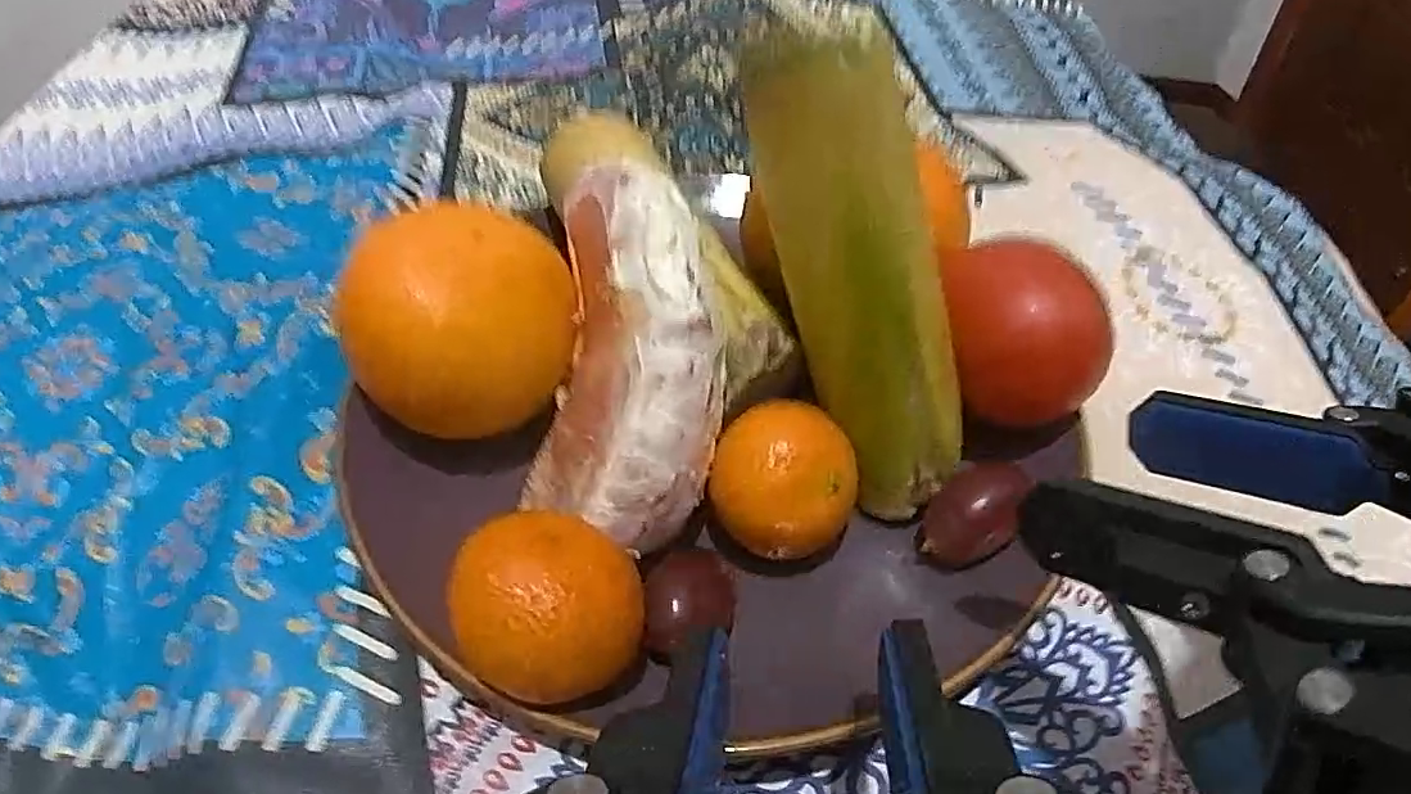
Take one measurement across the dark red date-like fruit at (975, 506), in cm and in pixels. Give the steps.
Actual size: about 2.6 cm
Opposite edges: (954, 566), (991, 462)
Apparent size = sqrt((991 - 954)^2 + (566 - 462)^2) = 110 px
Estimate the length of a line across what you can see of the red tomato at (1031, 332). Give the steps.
Actual size: about 4.7 cm
Opposite edges: (1016, 237), (1046, 421)
Apparent size = sqrt((1046 - 1016)^2 + (421 - 237)^2) = 186 px
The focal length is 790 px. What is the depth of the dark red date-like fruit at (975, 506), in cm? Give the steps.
Distance = focal length * actual size / apparent size = 790 * 2.6 / 110 = 18.7 cm
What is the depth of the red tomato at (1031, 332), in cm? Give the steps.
Distance = focal length * actual size / apparent size = 790 * 4.7 / 186 = 20.0 cm
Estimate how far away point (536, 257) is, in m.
0.18
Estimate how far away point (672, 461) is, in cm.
15.6
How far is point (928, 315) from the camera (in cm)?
17.2
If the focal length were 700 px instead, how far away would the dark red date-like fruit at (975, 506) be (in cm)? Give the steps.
Distance = focal length * actual size / apparent size = 700 * 2.6 / 110 = 16.5 cm
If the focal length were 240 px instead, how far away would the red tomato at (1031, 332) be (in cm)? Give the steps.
Distance = focal length * actual size / apparent size = 240 * 4.7 / 186 = 6.1 cm
